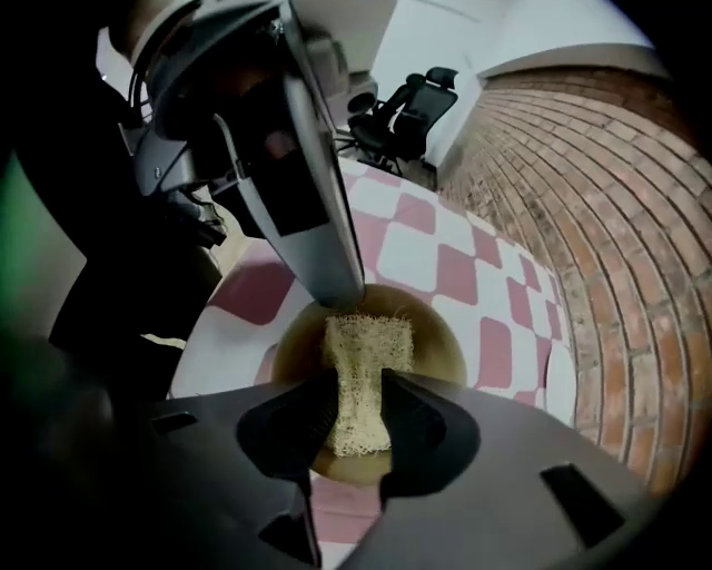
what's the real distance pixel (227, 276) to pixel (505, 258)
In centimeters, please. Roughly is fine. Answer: about 41 cm
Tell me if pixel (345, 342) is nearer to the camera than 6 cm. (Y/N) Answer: N
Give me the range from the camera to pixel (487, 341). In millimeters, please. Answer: about 169 mm
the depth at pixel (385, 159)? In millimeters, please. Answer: about 1399 mm
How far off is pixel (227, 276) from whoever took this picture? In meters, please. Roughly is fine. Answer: about 0.14 m
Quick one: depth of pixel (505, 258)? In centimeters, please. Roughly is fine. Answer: about 25 cm
